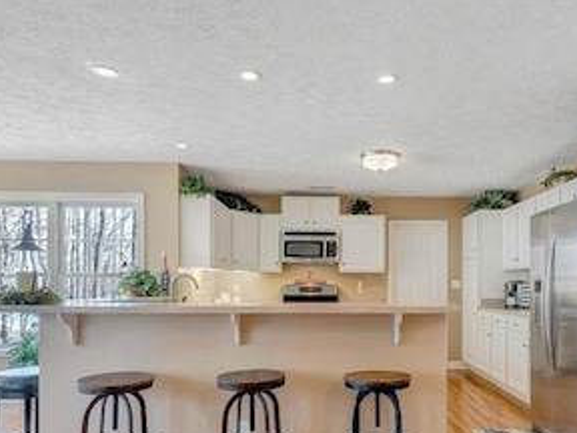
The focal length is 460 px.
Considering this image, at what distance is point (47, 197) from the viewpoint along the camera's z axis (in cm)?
523

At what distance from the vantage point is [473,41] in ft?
8.14

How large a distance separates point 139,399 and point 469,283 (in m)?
4.75

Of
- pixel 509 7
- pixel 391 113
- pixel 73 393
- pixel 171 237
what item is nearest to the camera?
pixel 509 7

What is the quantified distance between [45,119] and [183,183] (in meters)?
1.43

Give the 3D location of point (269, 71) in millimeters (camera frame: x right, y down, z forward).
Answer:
(-82, -819, 2961)

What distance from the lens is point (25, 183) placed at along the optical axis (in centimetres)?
523

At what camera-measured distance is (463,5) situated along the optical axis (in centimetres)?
219

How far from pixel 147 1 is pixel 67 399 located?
217 cm

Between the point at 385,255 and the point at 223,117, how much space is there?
3.33m

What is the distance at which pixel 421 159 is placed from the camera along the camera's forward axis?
15.2 feet

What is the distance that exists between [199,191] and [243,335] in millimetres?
2603

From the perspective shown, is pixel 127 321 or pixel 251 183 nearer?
pixel 127 321

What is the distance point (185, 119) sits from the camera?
3.83 metres

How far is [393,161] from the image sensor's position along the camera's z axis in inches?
165

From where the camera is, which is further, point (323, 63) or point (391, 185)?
point (391, 185)

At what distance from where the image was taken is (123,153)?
4853mm

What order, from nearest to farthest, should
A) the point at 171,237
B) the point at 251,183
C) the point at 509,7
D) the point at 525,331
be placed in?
the point at 509,7 → the point at 525,331 → the point at 171,237 → the point at 251,183

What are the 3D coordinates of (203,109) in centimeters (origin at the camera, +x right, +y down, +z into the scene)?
(-57, -72, 360)

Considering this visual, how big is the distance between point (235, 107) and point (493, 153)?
8.07 feet

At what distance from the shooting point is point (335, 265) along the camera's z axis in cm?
633

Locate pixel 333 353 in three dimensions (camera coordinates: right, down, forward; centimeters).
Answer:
(28, 84, 268)

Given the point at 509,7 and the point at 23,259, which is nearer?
the point at 509,7
